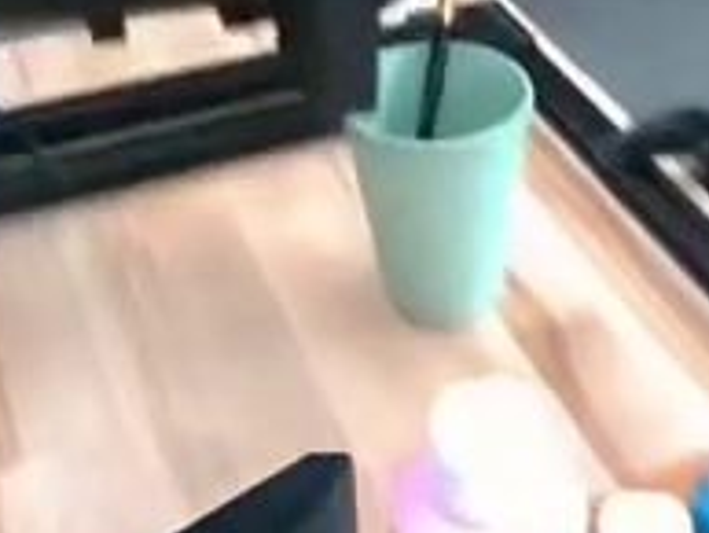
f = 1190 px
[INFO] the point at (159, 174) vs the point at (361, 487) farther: the point at (159, 174)
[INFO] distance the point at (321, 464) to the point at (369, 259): 48.5 cm
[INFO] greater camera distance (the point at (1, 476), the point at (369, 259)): the point at (369, 259)
